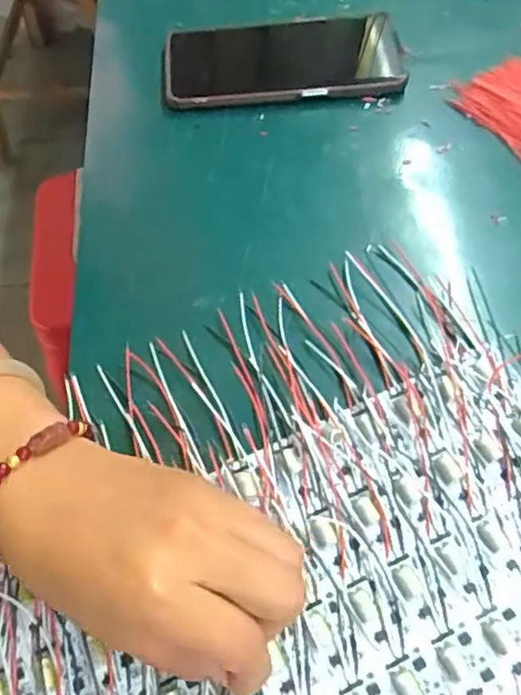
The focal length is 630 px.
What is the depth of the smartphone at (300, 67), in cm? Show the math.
Edge pixels: (163, 75), (401, 53)
Actual size parallel to the image plane ~ 16.8 cm
Size in pixels = sqrt((401 - 163)**2 + (75 - 53)**2) = 239 px
Depth = focal length * actual size / size in pixels = 630 * 16.8 / 239 = 44.3 cm
